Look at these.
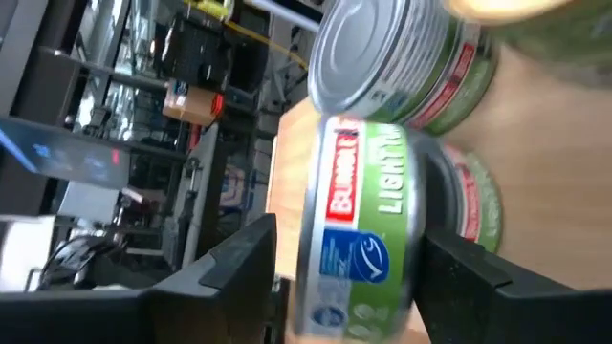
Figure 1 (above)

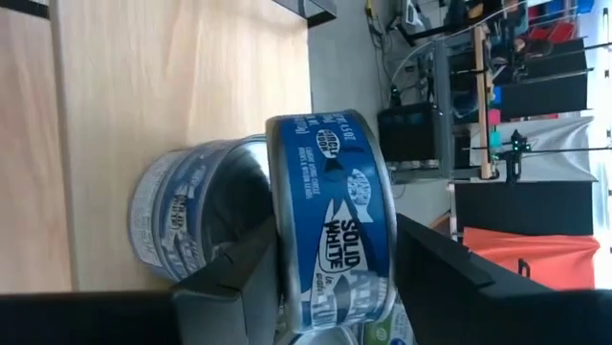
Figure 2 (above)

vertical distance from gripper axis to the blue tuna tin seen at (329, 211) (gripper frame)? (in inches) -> 0.6 inches up
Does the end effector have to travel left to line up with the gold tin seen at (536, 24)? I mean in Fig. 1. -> no
